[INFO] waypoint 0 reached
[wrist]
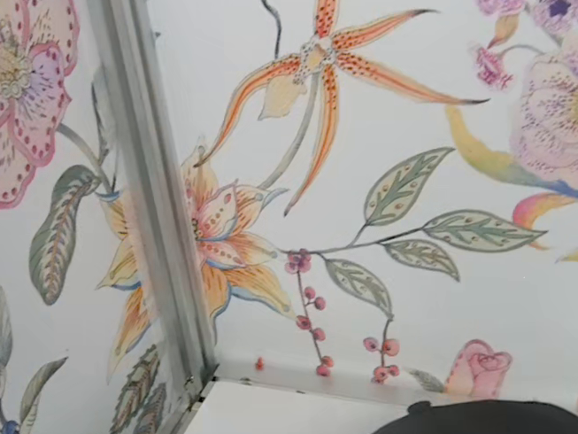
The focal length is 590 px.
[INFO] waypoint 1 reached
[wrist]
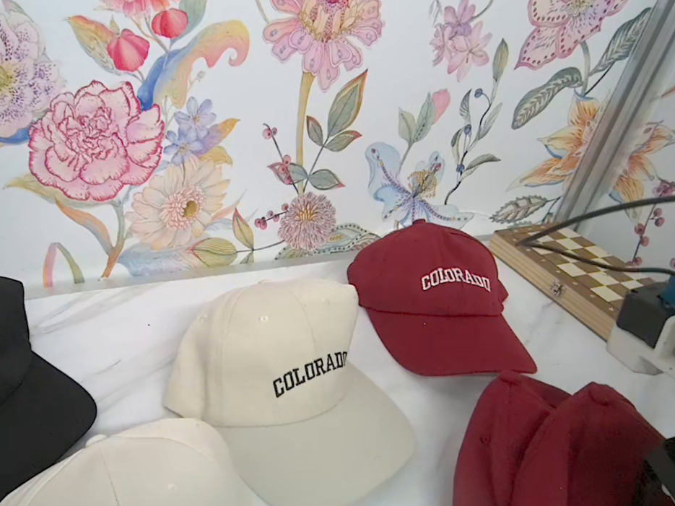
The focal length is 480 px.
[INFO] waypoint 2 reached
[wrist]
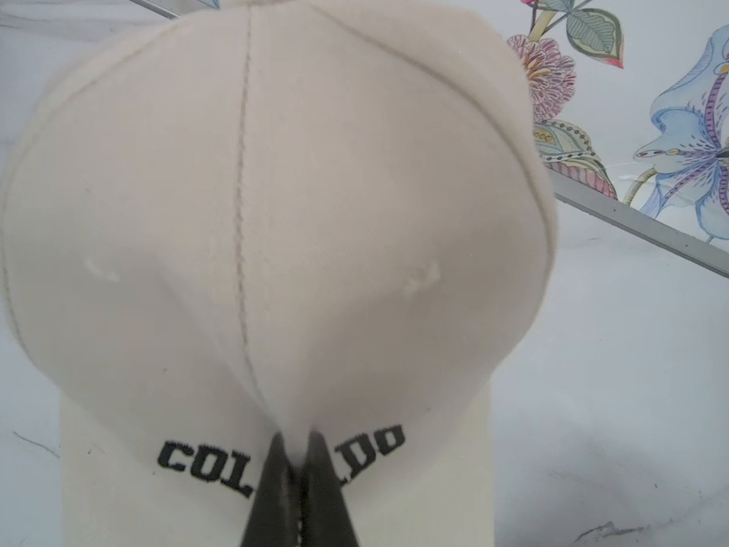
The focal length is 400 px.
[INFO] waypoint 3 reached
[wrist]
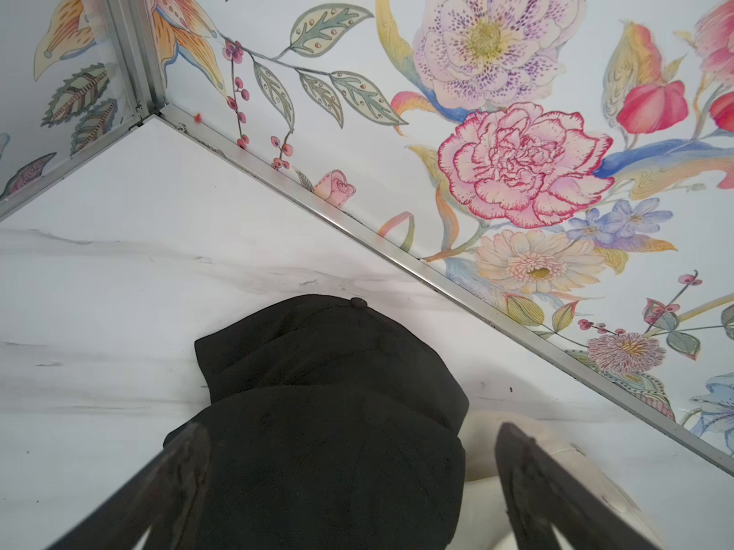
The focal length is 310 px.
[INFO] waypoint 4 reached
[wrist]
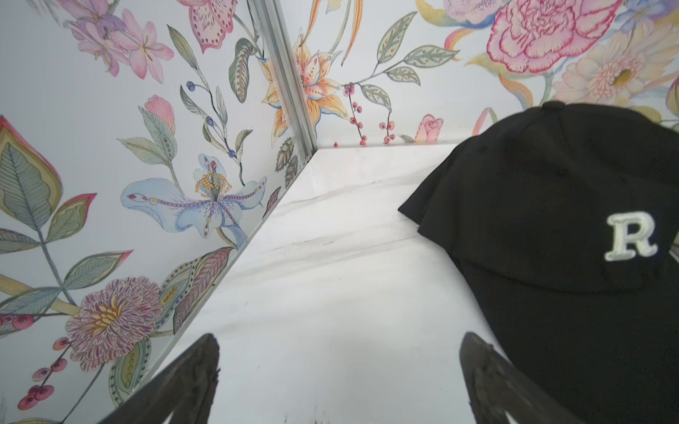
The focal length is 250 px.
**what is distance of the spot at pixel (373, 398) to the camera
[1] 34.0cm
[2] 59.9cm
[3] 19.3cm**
[3] 19.3cm

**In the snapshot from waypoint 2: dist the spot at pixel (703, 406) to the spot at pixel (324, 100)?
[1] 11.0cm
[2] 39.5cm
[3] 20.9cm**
[2] 39.5cm

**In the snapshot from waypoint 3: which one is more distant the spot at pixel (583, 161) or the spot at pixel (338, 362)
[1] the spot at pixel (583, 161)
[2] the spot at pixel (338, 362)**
[1] the spot at pixel (583, 161)

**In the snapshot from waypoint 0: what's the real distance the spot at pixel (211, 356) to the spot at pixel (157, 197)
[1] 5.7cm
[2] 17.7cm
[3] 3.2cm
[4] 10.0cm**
[2] 17.7cm

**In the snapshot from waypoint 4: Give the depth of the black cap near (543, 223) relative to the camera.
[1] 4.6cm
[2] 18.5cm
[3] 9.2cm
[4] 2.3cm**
[2] 18.5cm

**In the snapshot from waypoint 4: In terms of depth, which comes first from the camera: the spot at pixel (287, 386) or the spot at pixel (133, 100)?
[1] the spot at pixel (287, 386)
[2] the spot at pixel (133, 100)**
[1] the spot at pixel (287, 386)

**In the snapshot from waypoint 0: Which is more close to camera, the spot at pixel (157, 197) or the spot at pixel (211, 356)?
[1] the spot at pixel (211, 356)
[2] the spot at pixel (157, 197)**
[2] the spot at pixel (157, 197)

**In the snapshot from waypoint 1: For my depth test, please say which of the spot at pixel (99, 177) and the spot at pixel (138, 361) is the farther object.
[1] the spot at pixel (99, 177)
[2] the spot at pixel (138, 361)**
[1] the spot at pixel (99, 177)

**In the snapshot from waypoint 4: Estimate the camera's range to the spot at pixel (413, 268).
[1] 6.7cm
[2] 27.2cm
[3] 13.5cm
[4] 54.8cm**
[2] 27.2cm

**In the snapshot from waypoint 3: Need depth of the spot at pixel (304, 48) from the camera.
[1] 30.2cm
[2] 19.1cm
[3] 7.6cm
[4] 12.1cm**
[1] 30.2cm

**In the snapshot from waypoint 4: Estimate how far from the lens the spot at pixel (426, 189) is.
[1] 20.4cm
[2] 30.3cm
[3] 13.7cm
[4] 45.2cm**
[2] 30.3cm

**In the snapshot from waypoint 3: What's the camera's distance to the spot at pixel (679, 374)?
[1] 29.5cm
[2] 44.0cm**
[2] 44.0cm

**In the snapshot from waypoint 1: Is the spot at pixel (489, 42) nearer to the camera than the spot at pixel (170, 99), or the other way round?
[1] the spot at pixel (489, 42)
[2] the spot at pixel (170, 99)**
[2] the spot at pixel (170, 99)

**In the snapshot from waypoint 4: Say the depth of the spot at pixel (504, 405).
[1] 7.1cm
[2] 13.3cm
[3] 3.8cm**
[1] 7.1cm

